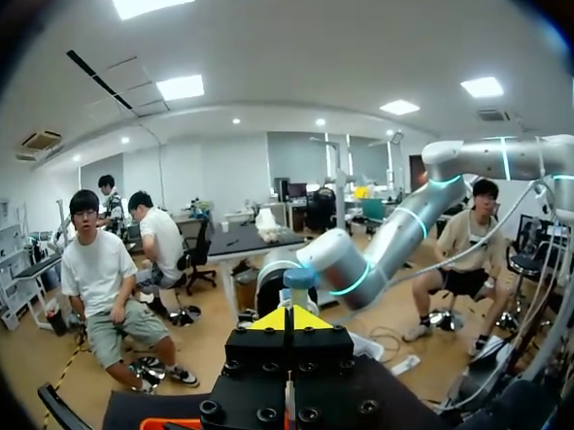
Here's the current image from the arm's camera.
### Distance of point [307, 148] from camera < 700 cm?
A: Yes
B: No
A

### depth of point [211, 75]
A: 199 cm
B: 91 cm
A

### When you look at this photo, can you tell me which of the two, point [234, 311] or point [372, 295], is positioned farther away from the camera that took it?
A: point [234, 311]
B: point [372, 295]
A

### Is the distance from the camera to point [250, 134] smaller than the distance from the camera to point [404, 247]?
A: Yes
B: No
B

### How far does point [168, 145] lie from the point of view of this shot?
A: 407 cm
B: 764 cm
A

### Please give distance of point [211, 75] from point [372, 295].
A: 572 cm
B: 130 cm
C: 1198 cm
D: 273 cm
D

